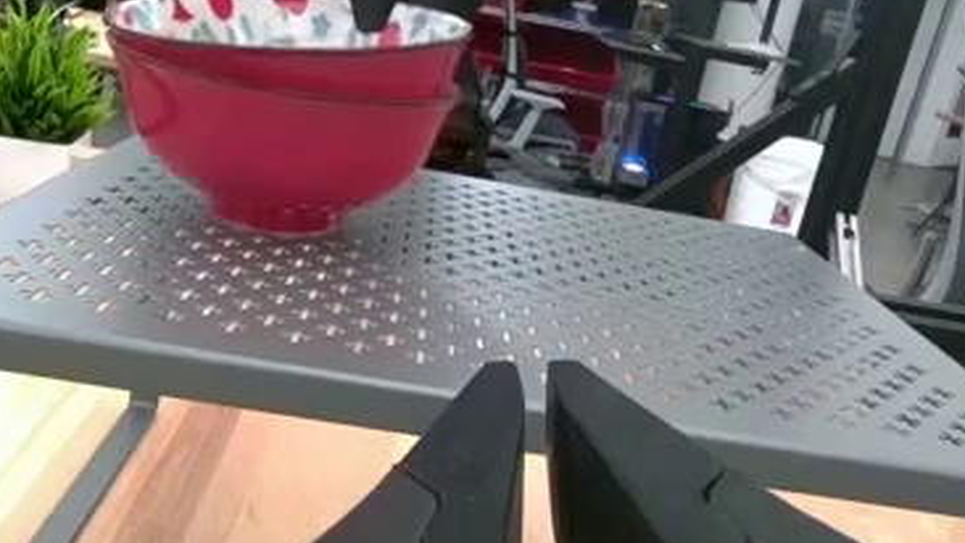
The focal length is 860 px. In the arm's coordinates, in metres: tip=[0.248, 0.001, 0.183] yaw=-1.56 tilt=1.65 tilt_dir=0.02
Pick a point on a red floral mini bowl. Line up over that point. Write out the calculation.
Red floral mini bowl: at (288, 104)
Where the gripper would land: below the picture
Offset right in the picture ~ -0.062 m
Offset up in the picture ~ 0.141 m
Picture right, in the arm's axes = (cos(yaw), sin(yaw)) = (cos(-1.56), sin(-1.56)) = (0.011, -1.000)
Picture up, in the arm's axes = (-sin(yaw), cos(yaw)) = (1.000, 0.011)
Move = offset right * picture right + offset up * picture up = -0.062 * (0.011, -1.000) + 0.141 * (1.000, 0.011) = (0.140, 0.064) m
Goal = tip + move = (0.248, 0.001) + (0.140, 0.064) = (0.388, 0.065) m
Distance to move = sqrt(0.140**2 + 0.064**2) = 0.154 m
Already lined up (within 0.02 m)? 0.154 >= 0.02, so no
